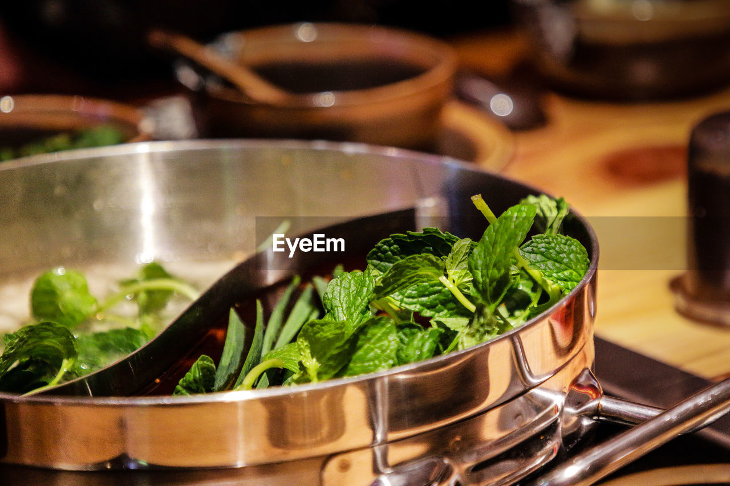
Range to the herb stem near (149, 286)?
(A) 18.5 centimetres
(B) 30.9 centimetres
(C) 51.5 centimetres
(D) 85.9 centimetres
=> C
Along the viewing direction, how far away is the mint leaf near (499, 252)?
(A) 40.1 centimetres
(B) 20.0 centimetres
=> A
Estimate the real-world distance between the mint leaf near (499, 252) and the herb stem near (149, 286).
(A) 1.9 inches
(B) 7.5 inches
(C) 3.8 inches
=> B
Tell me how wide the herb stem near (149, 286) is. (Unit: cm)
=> 0.4 centimetres
